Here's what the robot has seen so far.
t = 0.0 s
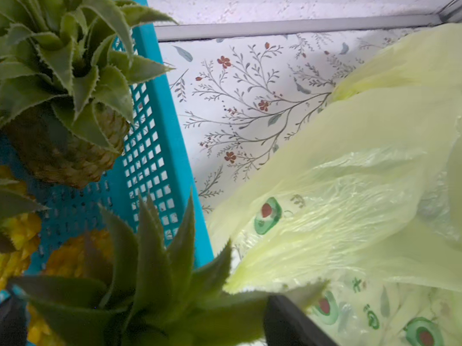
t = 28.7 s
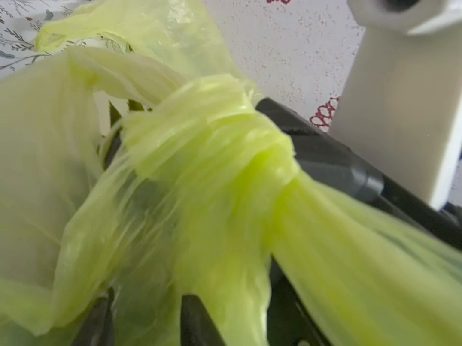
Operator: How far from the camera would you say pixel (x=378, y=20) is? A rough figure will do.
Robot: The depth is 11 centimetres.
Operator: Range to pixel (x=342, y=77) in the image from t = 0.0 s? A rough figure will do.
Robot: Its depth is about 46 centimetres.
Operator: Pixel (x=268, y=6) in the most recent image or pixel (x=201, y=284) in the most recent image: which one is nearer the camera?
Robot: Closer: pixel (x=201, y=284) in the most recent image
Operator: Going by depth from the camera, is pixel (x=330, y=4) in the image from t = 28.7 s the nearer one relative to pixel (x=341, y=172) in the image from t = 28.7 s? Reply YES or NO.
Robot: NO
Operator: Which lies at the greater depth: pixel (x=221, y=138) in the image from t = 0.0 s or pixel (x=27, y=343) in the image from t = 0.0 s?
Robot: Pixel (x=221, y=138) in the image from t = 0.0 s is farther.
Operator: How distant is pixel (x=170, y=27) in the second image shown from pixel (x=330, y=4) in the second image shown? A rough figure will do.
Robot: Close to 29 centimetres.
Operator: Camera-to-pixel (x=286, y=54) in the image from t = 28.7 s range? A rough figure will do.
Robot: I'd estimate 63 centimetres.
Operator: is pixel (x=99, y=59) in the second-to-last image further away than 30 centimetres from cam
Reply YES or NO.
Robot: NO
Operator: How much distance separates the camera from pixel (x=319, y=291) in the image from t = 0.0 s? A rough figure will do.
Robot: Looks like 12 centimetres.
